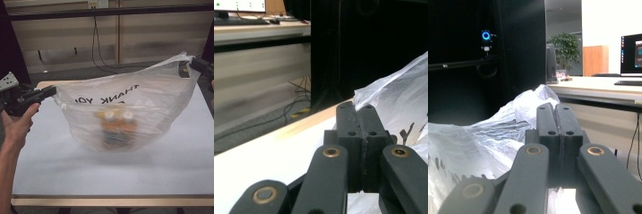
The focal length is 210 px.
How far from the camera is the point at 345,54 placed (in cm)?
162.4

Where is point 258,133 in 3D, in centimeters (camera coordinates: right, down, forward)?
(-50.1, 21.7, 171.3)

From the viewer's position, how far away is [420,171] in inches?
2.40

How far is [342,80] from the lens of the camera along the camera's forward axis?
1726mm

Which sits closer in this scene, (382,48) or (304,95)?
(382,48)

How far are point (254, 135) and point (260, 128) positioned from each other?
9.8cm

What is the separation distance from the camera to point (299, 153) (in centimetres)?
46.6

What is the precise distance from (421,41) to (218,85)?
138.4 centimetres

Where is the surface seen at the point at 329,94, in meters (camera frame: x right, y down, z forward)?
(0.074, -0.104, 1.725)

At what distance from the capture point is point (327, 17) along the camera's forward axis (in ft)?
4.646

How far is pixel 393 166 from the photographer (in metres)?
0.065

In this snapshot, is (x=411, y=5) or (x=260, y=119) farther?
(x=260, y=119)

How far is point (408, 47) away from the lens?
131.6 centimetres

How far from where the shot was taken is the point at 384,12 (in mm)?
1353

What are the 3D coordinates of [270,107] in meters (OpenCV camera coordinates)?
(-0.488, 0.000, 2.042)

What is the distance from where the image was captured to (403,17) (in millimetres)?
1290

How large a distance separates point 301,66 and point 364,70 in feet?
2.290

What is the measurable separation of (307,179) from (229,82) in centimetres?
162.4

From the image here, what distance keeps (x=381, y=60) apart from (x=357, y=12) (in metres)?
0.392

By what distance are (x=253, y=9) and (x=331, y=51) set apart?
796 mm

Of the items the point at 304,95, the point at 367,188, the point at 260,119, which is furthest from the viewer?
the point at 304,95

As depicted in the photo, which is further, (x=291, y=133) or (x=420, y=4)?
(x=420, y=4)

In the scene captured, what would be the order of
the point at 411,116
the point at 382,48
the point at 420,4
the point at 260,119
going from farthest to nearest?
the point at 260,119 > the point at 382,48 > the point at 420,4 > the point at 411,116
